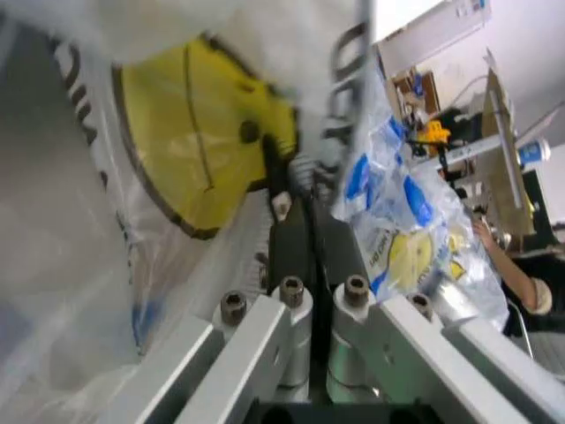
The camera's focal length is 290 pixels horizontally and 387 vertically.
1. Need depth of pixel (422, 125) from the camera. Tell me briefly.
Measured from the camera, pixel (422, 125) is 3.741 meters away.
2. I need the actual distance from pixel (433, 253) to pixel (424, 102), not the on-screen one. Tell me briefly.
The distance separating pixel (433, 253) and pixel (424, 102) is roughly 3.610 meters.
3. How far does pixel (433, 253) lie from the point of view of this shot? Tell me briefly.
Pixel (433, 253) appears at a camera distance of 0.732 meters.
